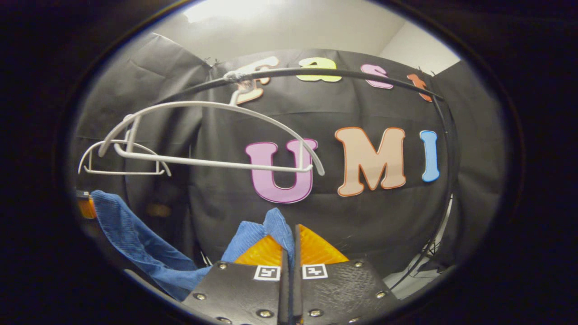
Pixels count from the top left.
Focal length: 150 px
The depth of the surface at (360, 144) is 52 centimetres.
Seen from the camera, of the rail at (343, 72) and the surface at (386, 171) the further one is the surface at (386, 171).
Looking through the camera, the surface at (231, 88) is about 64 centimetres away.
